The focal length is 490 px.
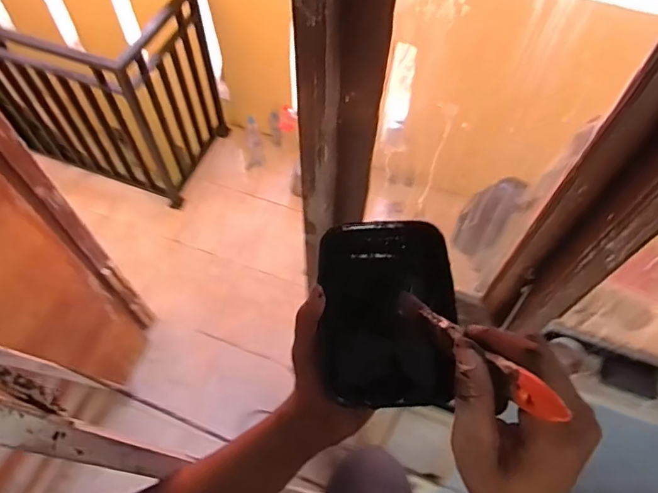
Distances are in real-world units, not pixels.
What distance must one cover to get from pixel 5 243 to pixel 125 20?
5.196 ft

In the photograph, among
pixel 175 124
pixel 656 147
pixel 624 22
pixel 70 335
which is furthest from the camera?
pixel 175 124

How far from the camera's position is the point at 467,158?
716 mm

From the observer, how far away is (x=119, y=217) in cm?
237.7

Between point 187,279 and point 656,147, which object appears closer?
point 656,147

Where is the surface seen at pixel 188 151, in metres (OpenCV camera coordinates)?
(-0.714, -0.484, 2.502)

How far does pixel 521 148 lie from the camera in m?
0.663

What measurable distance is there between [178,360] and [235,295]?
386 mm

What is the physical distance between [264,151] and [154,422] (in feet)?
4.672

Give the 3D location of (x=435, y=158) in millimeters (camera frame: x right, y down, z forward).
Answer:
(159, -132, 734)

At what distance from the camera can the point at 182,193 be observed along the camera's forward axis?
100.26 inches

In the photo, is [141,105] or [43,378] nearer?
[43,378]

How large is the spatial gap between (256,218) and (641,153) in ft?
7.206

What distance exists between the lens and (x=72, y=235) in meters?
1.444

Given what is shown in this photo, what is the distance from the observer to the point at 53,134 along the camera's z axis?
244.6 centimetres

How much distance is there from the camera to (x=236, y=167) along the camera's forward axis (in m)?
2.657

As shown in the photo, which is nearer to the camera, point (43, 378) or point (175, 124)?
point (43, 378)

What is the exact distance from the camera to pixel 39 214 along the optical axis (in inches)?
50.40

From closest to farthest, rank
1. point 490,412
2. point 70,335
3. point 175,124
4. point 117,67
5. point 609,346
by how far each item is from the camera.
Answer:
point 490,412
point 609,346
point 70,335
point 117,67
point 175,124

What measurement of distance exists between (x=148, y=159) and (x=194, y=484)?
7.228ft

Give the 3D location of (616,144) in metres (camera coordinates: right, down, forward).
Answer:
(0.345, -0.122, 0.591)

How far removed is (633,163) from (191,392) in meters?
1.869

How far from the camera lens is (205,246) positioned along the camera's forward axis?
2.518 metres
